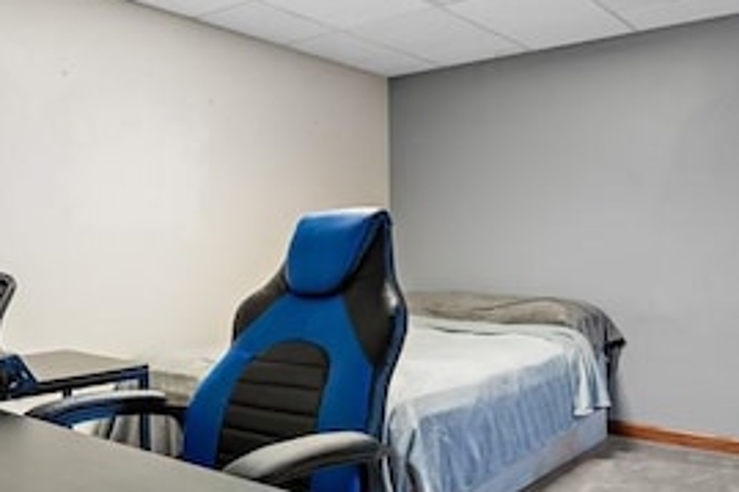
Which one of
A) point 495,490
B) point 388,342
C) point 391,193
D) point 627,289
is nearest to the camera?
point 388,342

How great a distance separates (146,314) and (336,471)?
2.65 m

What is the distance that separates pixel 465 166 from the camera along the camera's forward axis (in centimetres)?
520

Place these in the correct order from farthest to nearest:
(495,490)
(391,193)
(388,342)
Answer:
(391,193), (495,490), (388,342)

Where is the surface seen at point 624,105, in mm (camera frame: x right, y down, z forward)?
(1497, -823, 4489)

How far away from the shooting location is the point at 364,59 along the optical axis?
5025mm

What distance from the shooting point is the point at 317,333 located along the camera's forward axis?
1815 mm

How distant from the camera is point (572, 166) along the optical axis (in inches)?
185

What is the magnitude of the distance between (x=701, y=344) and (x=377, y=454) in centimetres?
325

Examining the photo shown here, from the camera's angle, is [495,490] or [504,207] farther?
[504,207]

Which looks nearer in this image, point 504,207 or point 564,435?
point 564,435

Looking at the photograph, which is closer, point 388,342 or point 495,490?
point 388,342

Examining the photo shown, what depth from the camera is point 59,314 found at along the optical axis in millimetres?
3614

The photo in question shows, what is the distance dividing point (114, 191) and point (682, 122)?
3056 millimetres

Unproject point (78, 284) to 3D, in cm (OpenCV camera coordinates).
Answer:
(-136, 18, 369)

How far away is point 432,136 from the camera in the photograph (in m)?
5.37

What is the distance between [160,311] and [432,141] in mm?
2268

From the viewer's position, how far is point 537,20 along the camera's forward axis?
13.6 feet

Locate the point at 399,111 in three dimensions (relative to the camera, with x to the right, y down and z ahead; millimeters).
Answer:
(224, -974, 5563)

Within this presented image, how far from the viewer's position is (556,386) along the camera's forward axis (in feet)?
12.1

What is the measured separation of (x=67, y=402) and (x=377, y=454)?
26.7 inches

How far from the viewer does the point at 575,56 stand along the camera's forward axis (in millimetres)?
4683

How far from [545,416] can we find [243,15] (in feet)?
8.29
